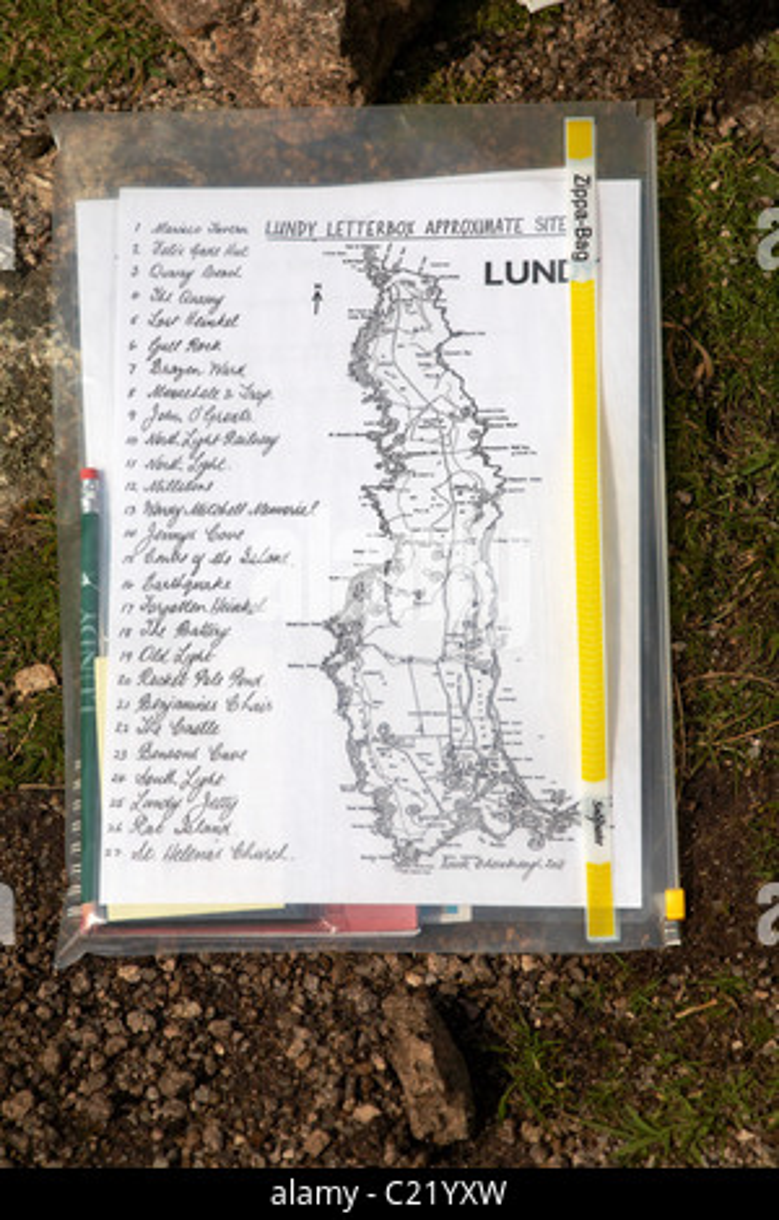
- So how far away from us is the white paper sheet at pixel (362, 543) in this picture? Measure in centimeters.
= 67.6
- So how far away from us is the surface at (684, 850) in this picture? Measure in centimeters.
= 67.9
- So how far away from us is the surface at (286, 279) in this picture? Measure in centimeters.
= 68.3
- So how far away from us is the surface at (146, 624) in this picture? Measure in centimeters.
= 68.0
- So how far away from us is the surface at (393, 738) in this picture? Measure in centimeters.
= 67.4
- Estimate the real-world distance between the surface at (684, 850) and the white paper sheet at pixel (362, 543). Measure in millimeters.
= 184
